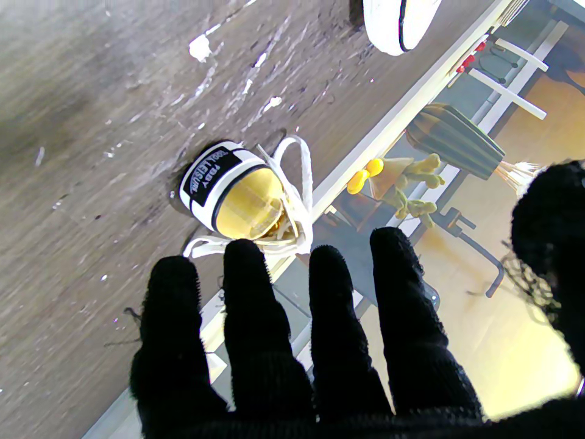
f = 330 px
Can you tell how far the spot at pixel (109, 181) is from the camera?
19.2 cm
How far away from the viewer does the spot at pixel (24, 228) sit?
16.7 cm
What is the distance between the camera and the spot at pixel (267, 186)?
24.8 cm
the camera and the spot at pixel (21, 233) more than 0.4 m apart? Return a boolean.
false
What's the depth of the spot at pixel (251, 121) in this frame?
27.3 cm
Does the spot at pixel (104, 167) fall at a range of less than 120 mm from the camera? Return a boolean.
false
